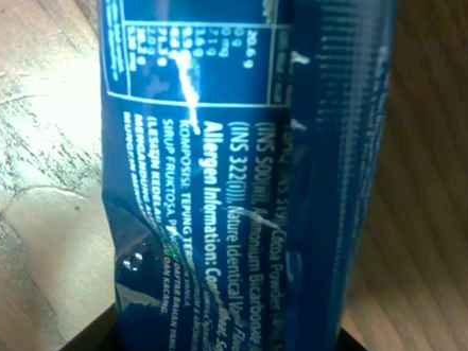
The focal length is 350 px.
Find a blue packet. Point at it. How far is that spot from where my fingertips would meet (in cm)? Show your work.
Where the fingertips would meet: at (209, 313), depth ≈ 9.5 cm
Blue packet: at (244, 81), depth ≈ 3.8 cm
Ahead = object depth - fingertip depth = 3.8 - 9.5 = -5.7 cm
Right of the fingertips ≈ 0.4 cm
Down from the fingertips ≈ -4.6 cm
Total distance = sqrt(ahead^2 + right^2 + down^2) = sqrt((-5.7)^2 + 0.4^2 + (-4.6)^2) = 7.3 cm
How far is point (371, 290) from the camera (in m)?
0.100
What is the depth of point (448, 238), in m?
0.093
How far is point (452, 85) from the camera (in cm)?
7.7
